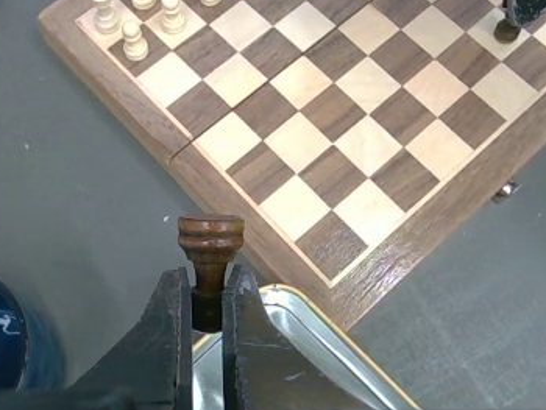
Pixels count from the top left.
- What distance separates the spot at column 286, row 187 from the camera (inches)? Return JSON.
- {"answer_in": 14.4}
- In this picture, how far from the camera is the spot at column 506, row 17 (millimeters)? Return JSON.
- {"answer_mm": 405}
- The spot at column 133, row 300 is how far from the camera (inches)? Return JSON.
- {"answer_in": 14.1}
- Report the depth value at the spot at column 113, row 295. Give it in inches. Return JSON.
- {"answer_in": 14.1}
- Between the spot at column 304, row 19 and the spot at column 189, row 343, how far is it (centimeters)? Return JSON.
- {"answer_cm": 34.2}
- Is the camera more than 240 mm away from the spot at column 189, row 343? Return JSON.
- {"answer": false}
